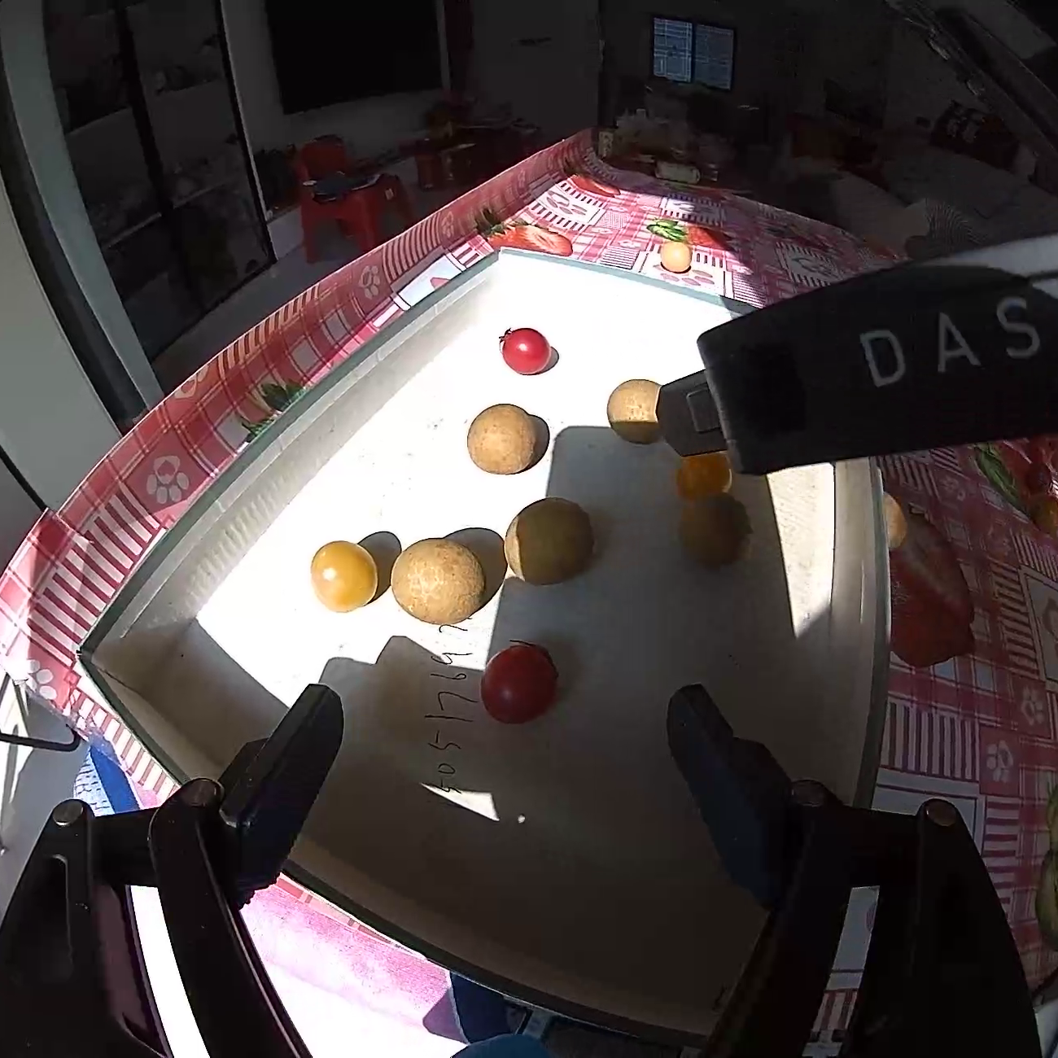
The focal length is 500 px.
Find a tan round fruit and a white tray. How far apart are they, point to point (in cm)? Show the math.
Tan round fruit: at (550, 534), depth ≈ 14.3 cm
White tray: at (560, 872), depth ≈ 10.7 cm
Offset in the image plane ≈ 8.5 cm
Depth offset = 14.3 - 10.7 = 3.6 cm
Total distance = sqrt(offset in the image plane^2 + depth offset^2) = sqrt(8.5^2 + 3.6^2) = 9.2 cm
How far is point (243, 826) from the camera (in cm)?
6.2
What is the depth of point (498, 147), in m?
2.652
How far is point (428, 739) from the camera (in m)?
0.129
